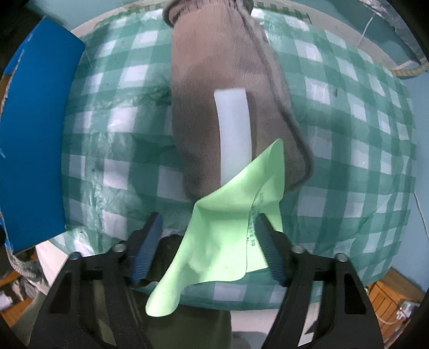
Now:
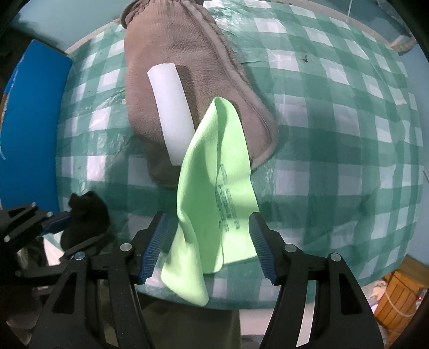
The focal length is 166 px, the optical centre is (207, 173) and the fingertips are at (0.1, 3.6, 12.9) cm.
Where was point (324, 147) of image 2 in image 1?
[340, 177]
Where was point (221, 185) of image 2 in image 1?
[254, 206]
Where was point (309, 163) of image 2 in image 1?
[326, 190]
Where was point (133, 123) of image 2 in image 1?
[179, 139]
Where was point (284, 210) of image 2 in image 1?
[302, 228]
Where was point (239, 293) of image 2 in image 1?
[254, 297]
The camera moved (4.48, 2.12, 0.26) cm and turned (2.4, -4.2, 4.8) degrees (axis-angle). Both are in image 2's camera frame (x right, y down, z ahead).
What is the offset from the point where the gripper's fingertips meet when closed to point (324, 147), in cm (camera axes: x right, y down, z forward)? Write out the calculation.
Same point in image 1: (340, 177)
Lens distortion: too large to triangulate
Depth by eye ≈ 12.2 cm
Right of the camera ≈ 10.6 cm
Down from the camera ≈ -2.4 cm
Offset = (right, down, depth) - fingertips = (10.6, -2.4, 12.2) - (0.1, 3.6, 12.9) = (10.5, -6.0, -0.7) cm
Is that point where the fingertips would close? no
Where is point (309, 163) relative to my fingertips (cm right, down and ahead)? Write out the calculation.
Same point in image 1: (326, 190)
Lens distortion: too large to triangulate
Depth by eye ≈ 12.5 cm
Right of the camera ≈ 8.8 cm
Down from the camera ≈ -0.9 cm
Offset = (right, down, depth) - fingertips = (8.8, -0.9, 12.5) - (0.1, 3.6, 12.9) = (8.7, -4.5, -0.4) cm
Is that point where the fingertips would close? no
